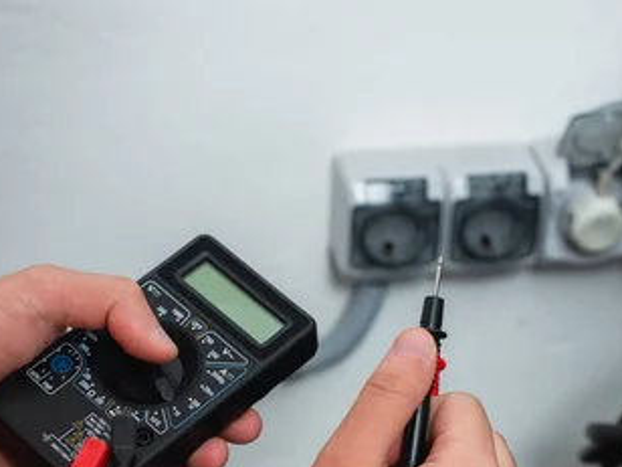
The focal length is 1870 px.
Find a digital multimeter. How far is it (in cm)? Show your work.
Location: (168, 395)
Endpoints: (11, 455), (289, 302)
Size in the image = sqrt((289 - 11)**2 + (455 - 302)**2) = 317 px
Physical size ~ 11.8 cm
Depth = focal length * physical size / size in the image = 1870 * 11.8 / 317 = 69.6 cm
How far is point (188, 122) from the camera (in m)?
0.798
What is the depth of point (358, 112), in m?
0.808
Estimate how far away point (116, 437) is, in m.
0.672
